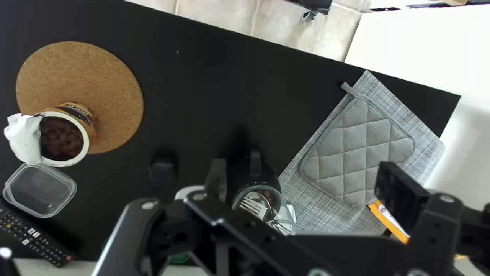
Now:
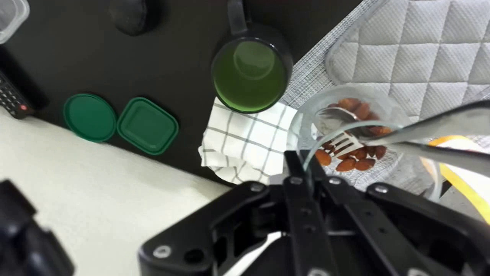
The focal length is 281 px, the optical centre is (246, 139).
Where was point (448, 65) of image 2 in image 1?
[374, 157]
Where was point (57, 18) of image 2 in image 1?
[96, 184]
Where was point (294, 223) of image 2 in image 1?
on the gripper
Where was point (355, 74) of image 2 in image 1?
[320, 174]
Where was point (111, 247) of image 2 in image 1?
out of view
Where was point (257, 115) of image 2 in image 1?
hidden
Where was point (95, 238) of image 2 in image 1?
out of view
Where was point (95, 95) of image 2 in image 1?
hidden
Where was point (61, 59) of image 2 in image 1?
[99, 211]
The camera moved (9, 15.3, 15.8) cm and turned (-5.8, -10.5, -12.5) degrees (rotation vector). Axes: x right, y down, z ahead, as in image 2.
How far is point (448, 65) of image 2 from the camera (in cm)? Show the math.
In image 1: (374, 157)
Lens distortion: small
With the camera's turn undone = (374, 157) rotated by (5.8, 10.5, 12.5) degrees = (436, 165)
Shift in y = 165 - 65 = 100 px
Pixels from centre = 165 - 139 = 26 px
Depth = (focal length * move down - pixels from centre * move ahead) / shift = (281 * 15.3 - 26 * 15.8) / 100 = (4299.3 - 410.8) / 100 = 3888.5 / 100 = 38.9 cm
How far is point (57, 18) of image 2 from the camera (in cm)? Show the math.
In image 1: (96, 184)
Lens distortion: small
With the camera's turn undone = (96, 184) rotated by (5.8, 10.5, 12.5) degrees = (155, 128)
Shift in y = 128 - 18 = 110 px
Pixels from centre = 128 - 139 = -11 px
Depth = (focal length * move down - pixels from centre * move ahead) / shift = (281 * 15.3 - (-11) * 15.8) / 110 = (4299.3 - (-173.8)) / 110 = 4473.1 / 110 = 40.7 cm
